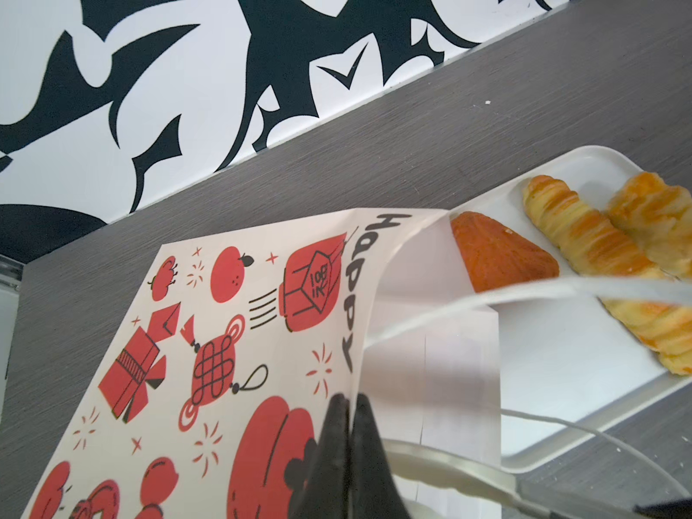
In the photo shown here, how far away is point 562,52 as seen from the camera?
0.435m

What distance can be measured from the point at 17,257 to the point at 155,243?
9.83 inches

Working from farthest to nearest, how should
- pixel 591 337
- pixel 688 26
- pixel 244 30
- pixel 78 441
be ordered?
pixel 688 26 > pixel 244 30 > pixel 591 337 > pixel 78 441

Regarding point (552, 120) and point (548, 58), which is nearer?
point (552, 120)

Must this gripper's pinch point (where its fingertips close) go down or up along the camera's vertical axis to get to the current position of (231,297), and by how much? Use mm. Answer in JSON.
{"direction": "up", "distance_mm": 23}

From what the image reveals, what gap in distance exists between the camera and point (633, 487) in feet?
0.738

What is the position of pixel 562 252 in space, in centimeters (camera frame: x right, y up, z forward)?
(22.4, 0.7, 29.8)

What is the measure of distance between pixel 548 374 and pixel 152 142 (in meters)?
0.541

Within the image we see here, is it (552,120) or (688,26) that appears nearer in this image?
(552,120)

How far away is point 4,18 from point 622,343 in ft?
2.116

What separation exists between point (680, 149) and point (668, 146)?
1.1cm

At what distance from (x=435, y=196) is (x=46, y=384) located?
1.658 feet

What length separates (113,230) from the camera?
429mm

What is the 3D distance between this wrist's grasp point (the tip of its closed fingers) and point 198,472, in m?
0.100

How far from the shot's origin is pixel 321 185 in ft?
1.313

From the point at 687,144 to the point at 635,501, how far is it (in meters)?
0.369

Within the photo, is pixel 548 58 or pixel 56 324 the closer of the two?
pixel 56 324

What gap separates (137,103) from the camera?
14.36 inches

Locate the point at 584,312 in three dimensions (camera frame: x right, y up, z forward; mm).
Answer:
(228, -47, 278)

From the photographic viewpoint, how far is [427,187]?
369 millimetres

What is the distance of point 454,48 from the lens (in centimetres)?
48.5

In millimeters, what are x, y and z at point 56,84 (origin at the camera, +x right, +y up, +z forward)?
(-328, 185, 319)

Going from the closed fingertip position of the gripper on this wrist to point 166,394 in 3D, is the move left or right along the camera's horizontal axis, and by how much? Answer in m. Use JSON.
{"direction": "left", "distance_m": 0.118}

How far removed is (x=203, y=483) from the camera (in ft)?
0.457

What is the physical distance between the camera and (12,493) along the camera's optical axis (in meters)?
0.299

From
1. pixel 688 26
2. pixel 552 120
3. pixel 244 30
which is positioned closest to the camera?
pixel 244 30

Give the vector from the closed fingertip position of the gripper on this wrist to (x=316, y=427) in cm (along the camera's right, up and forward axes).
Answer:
(-1.1, -1.3, 1.8)
